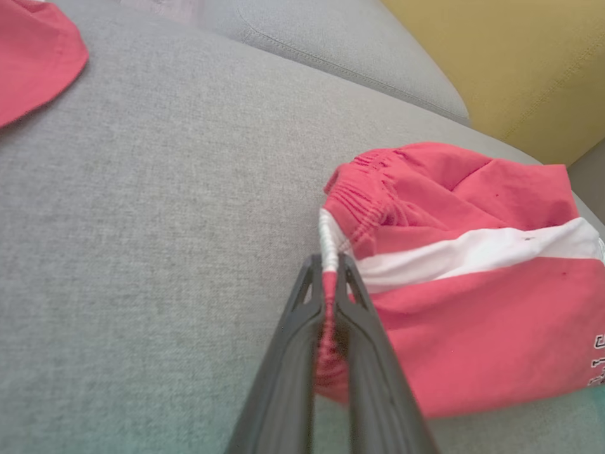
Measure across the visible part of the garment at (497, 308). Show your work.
Real size: about 15.7 cm
Edge pixels: (427, 142), (535, 399)
Apparent size = sqrt((535 - 427)^2 + (399 - 142)^2) = 279 px
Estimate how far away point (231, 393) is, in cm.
11.5
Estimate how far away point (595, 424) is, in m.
0.211
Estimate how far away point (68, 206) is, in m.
0.123
